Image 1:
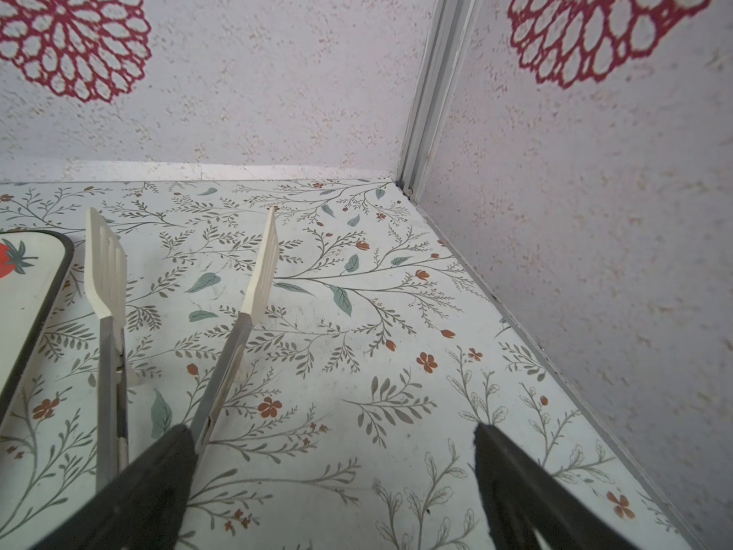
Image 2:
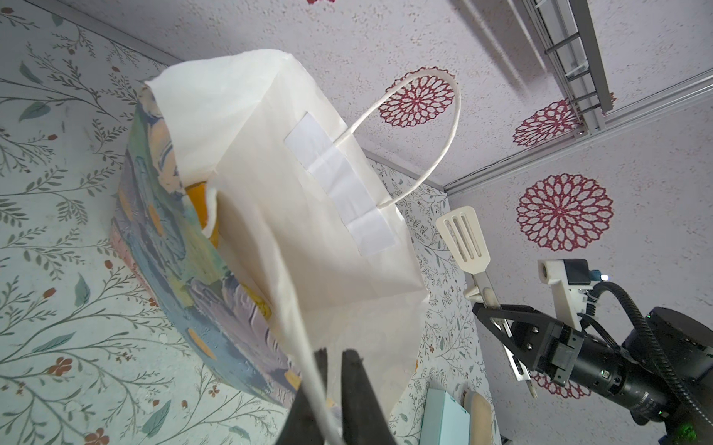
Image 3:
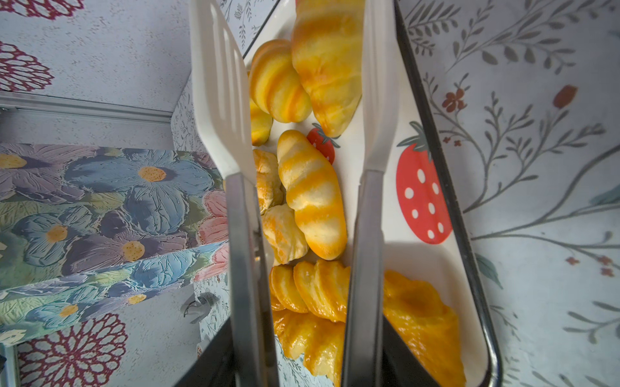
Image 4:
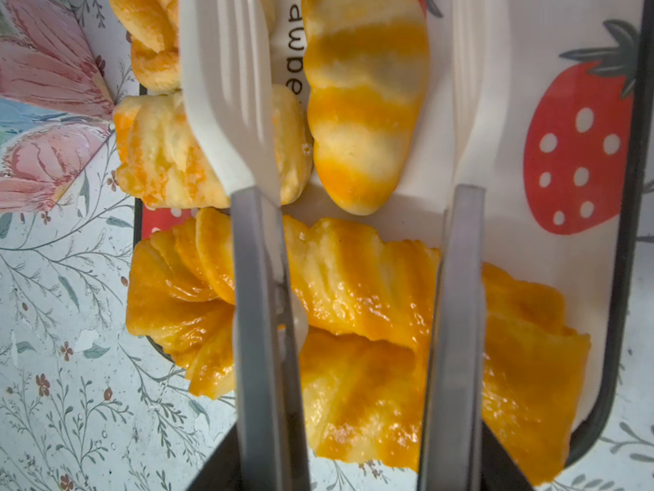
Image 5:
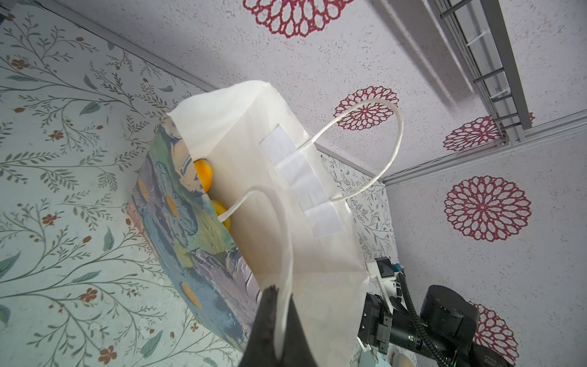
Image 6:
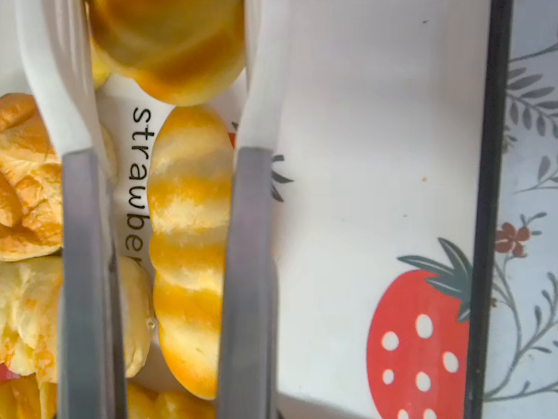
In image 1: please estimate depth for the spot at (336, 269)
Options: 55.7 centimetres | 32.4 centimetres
32.4 centimetres
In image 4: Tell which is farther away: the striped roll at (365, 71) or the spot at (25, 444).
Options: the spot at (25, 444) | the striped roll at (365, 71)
the spot at (25, 444)
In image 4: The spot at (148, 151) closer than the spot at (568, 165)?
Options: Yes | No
No
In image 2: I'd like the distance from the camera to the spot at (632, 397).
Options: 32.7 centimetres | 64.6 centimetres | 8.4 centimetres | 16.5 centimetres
32.7 centimetres
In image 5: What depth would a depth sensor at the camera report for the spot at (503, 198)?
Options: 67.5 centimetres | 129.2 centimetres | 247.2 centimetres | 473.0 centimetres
67.5 centimetres
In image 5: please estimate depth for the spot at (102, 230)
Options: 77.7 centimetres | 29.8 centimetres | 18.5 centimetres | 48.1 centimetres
29.8 centimetres
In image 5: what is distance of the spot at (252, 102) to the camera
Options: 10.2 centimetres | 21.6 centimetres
21.6 centimetres
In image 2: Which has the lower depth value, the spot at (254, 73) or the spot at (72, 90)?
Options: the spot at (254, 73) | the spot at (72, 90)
the spot at (254, 73)
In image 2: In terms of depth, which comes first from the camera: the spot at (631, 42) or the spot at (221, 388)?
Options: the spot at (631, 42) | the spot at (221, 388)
the spot at (221, 388)
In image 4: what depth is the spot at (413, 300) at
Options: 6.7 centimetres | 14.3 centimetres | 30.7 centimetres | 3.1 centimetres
14.3 centimetres
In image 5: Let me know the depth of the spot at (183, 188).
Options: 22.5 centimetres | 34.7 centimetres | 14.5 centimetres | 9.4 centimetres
14.5 centimetres
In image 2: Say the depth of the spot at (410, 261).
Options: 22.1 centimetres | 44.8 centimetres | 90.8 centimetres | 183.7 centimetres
22.1 centimetres
